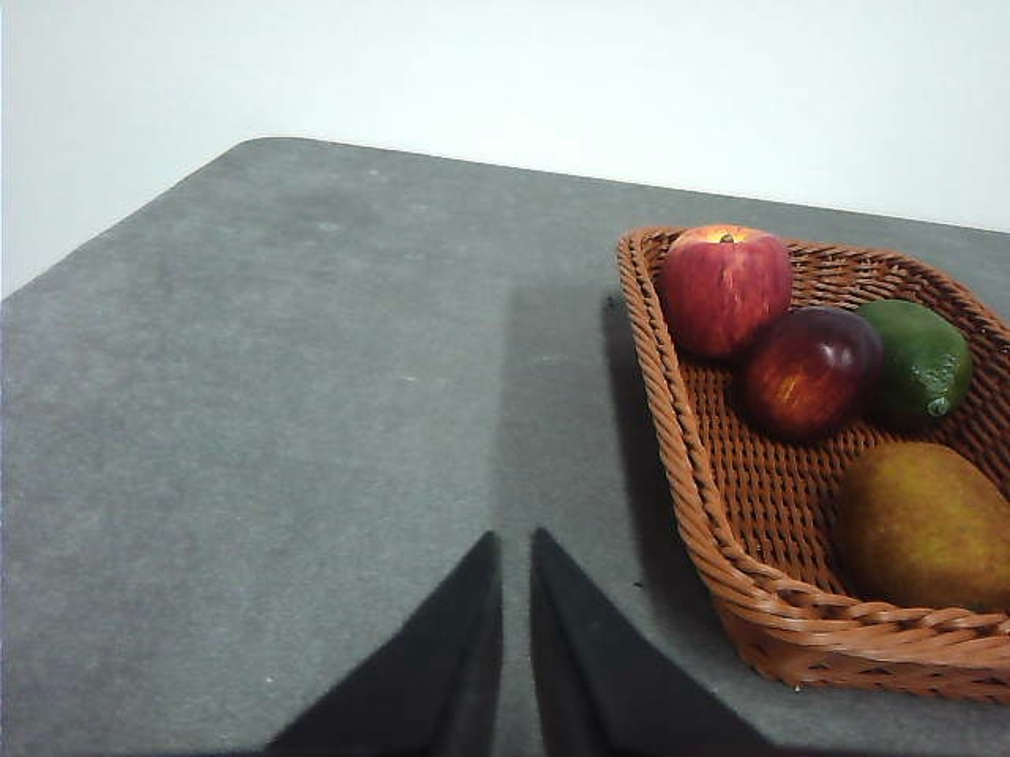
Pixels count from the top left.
The Euclidean distance from the brown wicker basket at 712,507 to the dark red-purple fruit at 811,368 measures 0.13m.
The span of the dark red-purple fruit at 811,368 from edge to edge is 0.06m.
Seen from the camera, the brown wicker basket at 712,507 lies at a depth of 0.22m.
distance from the orange-brown fruit at 922,525 to the red apple at 726,286 is roughly 0.15m
